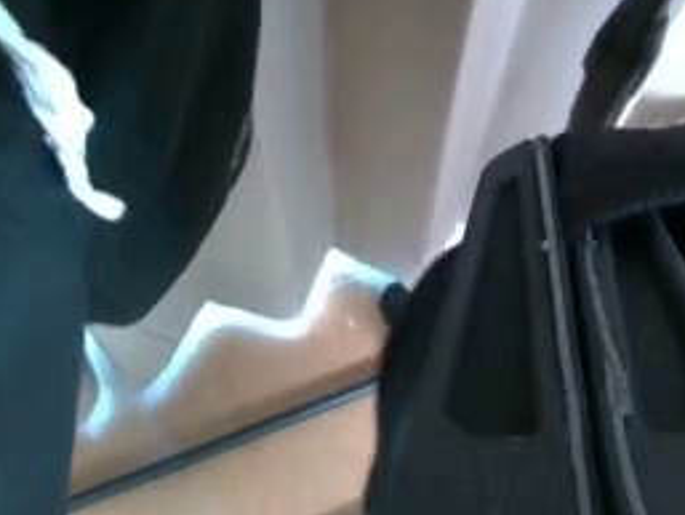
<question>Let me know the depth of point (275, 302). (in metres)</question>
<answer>Point (275, 302) sits 1.233m from the camera.</answer>
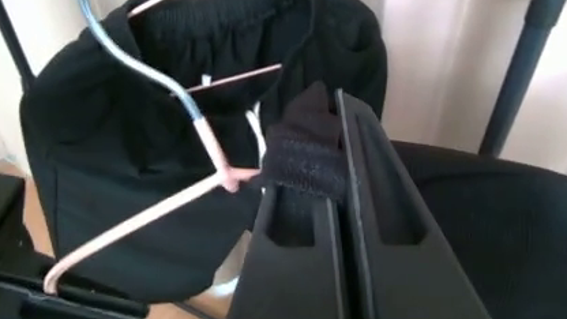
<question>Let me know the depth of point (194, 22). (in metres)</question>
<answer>Point (194, 22) sits 0.534m from the camera.</answer>
